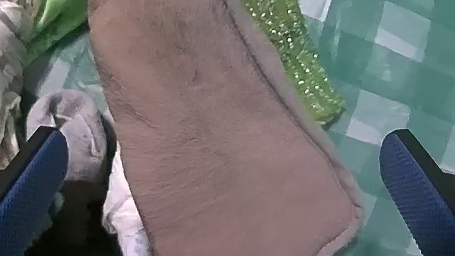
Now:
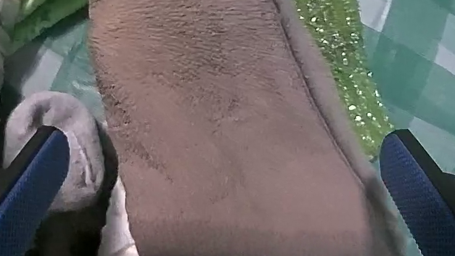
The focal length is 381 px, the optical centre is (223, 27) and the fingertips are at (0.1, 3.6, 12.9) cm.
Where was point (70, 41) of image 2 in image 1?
[75, 50]
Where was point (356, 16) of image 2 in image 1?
[296, 9]
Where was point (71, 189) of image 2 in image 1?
[80, 158]
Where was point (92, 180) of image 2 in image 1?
[97, 151]
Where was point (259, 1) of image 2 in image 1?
[211, 0]
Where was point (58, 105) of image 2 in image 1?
[68, 97]
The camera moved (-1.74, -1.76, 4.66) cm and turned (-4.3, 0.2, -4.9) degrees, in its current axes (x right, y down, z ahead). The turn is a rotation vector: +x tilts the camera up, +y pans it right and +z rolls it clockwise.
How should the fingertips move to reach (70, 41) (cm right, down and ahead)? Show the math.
Same point in image 1: (75, 50)
Lens distortion: small
Without the rotation = (75, 50) rotated by (4.3, -0.2, 4.9) degrees = (73, 9)
Shift in y = 9 - 41 = -32 px
Pixels from centre = 9 - 27 = -18 px
Depth = (focal length * move down - pixels from centre * move ahead) / shift = (381 * (-1.76) - (-18) * 4.66) / (-32) = (-670.56 - (-83.88)) / (-32) = -586.68 / (-32) = 18.3 cm
Right of the camera ≈ -7.8 cm
Down from the camera ≈ 0.7 cm
Offset = (right, down, depth) - fingertips = (-7.8, 0.7, 18.3) - (0.1, 3.6, 12.9) = (-7.9, -2.9, 5.4) cm
If I closed now, would that point be between the fingertips? no
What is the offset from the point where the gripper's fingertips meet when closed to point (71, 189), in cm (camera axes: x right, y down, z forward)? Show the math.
Same point in image 1: (80, 158)
Lens distortion: too large to triangulate
Estimated depth ≈ 13.3 cm
Right of the camera ≈ -6.1 cm
Down from the camera ≈ 6.5 cm
Offset = (right, down, depth) - fingertips = (-6.1, 6.5, 13.3) - (0.1, 3.6, 12.9) = (-6.2, 2.9, 0.4) cm
If I closed now, would that point be between the fingertips? no
